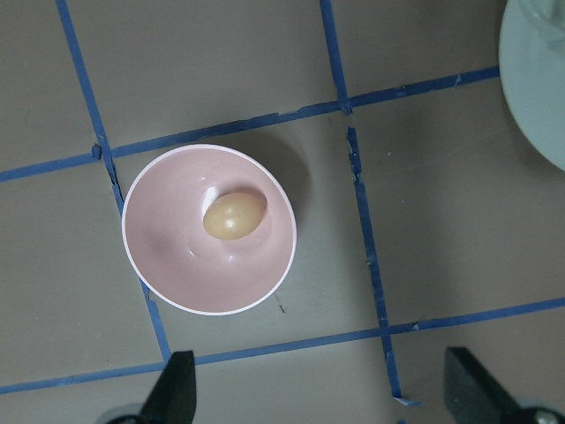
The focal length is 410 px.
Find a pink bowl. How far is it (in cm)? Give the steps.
Location: (205, 274)
Edge pixels: (209, 145), (209, 314)
Apparent size = 314 − 145 = 169 px
True size ≈ 14.8 cm
Depth = focal length × true size / apparent size = 410 × 14.8 / 169 = 35.9 cm
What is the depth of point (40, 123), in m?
0.401
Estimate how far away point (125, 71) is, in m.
0.386
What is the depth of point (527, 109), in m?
0.356
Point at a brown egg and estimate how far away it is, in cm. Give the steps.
Location: (236, 214)
Edge pixels: (209, 208), (258, 224)
Apparent size = √((258 − 209)² + (224 − 208)²) = 52 px
True size ≈ 4.7 cm
Depth = focal length × true size / apparent size = 410 × 4.7 / 52 = 37.1 cm
